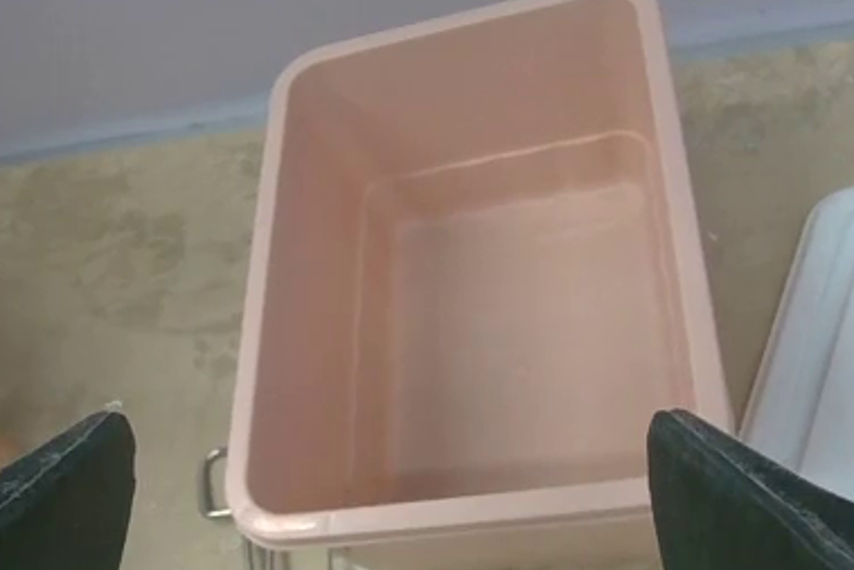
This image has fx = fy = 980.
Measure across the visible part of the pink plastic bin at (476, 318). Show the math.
Actual size ≈ 21.2 cm
Edge pixels: (246, 300), (702, 262)
Size in the image = √((702 - 246)² + (300 - 262)²) = 458 px
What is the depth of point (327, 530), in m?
0.402
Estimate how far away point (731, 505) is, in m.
0.113
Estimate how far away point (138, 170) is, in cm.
78.1
